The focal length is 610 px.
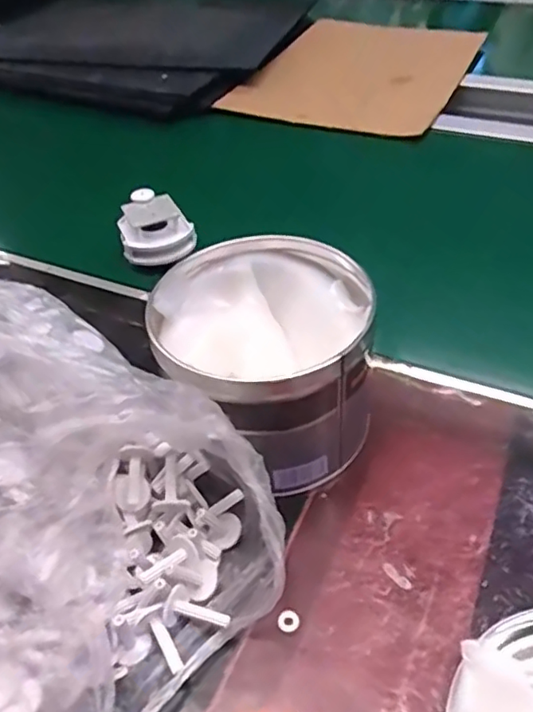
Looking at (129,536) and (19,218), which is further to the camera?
(19,218)

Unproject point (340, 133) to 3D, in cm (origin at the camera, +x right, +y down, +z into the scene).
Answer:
(8.9, -26.8, 73.3)

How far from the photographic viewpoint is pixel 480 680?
0.27 metres

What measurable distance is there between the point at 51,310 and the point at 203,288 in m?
0.09

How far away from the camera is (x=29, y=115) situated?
38.56 inches

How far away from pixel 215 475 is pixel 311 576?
0.248ft

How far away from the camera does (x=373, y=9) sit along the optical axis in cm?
119.7

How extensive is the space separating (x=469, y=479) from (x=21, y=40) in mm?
988

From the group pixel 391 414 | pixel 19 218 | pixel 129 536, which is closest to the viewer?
pixel 129 536

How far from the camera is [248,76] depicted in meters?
0.84

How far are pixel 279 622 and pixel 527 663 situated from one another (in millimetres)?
120

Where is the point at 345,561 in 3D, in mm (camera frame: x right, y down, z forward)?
(43, 112, 334)

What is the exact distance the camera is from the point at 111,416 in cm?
28.0

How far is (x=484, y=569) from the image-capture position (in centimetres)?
32.6

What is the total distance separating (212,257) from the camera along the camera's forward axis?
0.38m

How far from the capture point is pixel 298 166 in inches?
30.35

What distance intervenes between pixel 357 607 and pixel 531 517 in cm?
11.4

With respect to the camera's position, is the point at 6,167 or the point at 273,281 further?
the point at 6,167

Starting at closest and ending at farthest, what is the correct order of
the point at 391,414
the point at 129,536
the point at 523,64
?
the point at 129,536, the point at 391,414, the point at 523,64

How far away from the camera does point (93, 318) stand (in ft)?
1.58

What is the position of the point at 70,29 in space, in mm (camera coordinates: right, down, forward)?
(-319, -532, 993)

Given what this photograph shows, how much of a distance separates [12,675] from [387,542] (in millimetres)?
197

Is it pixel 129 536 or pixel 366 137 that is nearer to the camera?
pixel 129 536
